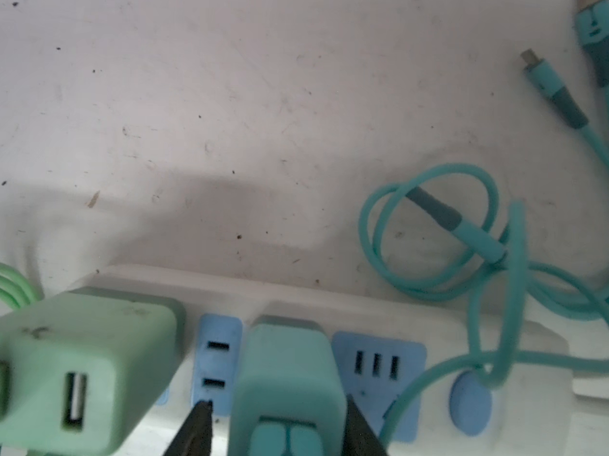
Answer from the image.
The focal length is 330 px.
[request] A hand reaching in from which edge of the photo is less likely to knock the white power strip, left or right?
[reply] left
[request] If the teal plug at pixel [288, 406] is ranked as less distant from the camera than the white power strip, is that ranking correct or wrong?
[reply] correct
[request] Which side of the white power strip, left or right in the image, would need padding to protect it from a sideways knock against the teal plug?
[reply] left
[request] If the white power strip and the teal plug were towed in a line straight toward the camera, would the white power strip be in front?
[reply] no
